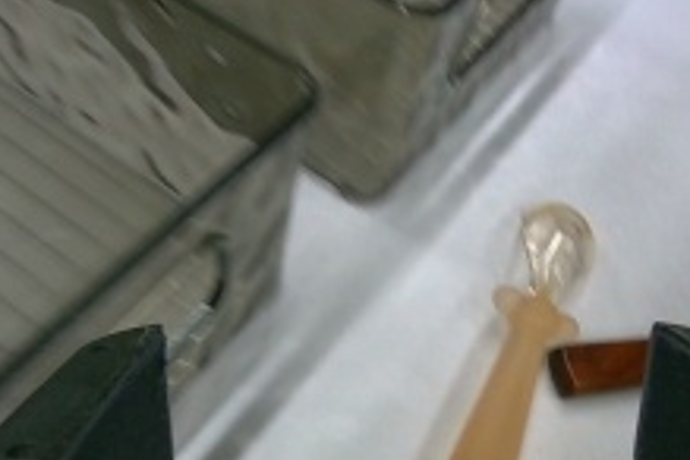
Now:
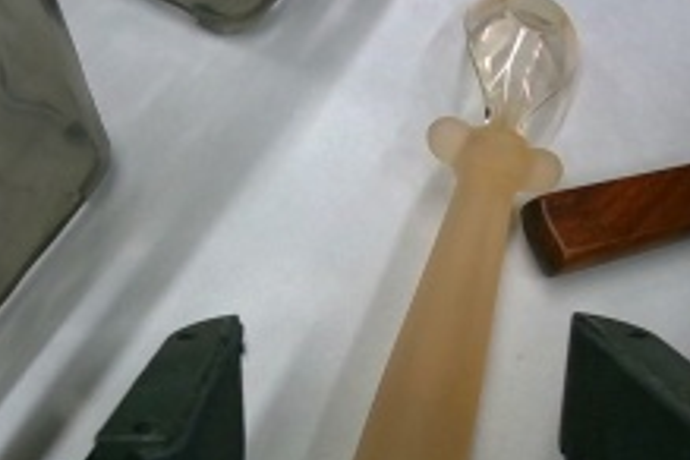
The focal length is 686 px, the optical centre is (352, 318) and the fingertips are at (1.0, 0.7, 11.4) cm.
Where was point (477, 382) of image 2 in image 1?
out of view
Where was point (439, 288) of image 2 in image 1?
[494, 396]
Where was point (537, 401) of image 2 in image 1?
out of view
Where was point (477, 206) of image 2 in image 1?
[522, 346]
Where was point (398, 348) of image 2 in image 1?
[466, 430]
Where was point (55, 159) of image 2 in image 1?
[260, 279]
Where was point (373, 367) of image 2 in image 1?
[446, 442]
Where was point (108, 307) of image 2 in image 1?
[272, 379]
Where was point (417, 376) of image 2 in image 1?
[476, 451]
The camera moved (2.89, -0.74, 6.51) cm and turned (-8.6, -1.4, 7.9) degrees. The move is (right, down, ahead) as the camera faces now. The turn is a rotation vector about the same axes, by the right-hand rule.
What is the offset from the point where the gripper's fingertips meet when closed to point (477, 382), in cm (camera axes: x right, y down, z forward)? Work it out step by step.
Same point in image 1: out of view, so can't triangulate
Estimated depth ≈ 12.0 cm
Right of the camera = (x − centre x) × depth / focal length = (477 − 352) × 12.0 / 686 = 2.2 cm
Down from the camera = (y − centre y) × depth / focal length = (382 − 318) × 12.0 / 686 = 1.1 cm
From the fingertips = (right, down, depth) − fingertips = (2.2, 1.1, 12.0) − (1.0, 0.7, 11.4) = (1.2, 0.4, 0.6) cm
Would the fingertips close on that exact spot? maybe
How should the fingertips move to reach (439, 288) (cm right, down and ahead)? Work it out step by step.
Same point in image 1: (494, 396)
Lens distortion: small
With the camera's turn undone = (494, 396) rotated by (8.6, 1.4, -7.9) degrees = (513, 272)
Disparity in x = 513 − 439 = 74 px
Pixels from centre = 513 − 352 = 161 px
Depth = (focal length × move right − pixels from centre × move ahead) / disparity = (686 × 2.89 − 161 × 6.51) / 74 = (1982.54 − 1048.11) / 74 = 934.43 / 74 = 12.6 cm
Right of the camera = (x − centre x) × depth / focal length = (439 − 352) × 12.6 / 686 = 1.6 cm
Down from the camera = (y − centre y) × depth / focal length = (288 − 318) × 12.6 / 686 = -0.6 cm
From the fingertips = (right, down, depth) − fingertips = (1.6, -0.6, 12.6) − (1.0, 0.7, 11.4) = (0.6, -1.3, 1.2) cm
Would the fingertips close on that exact spot? no
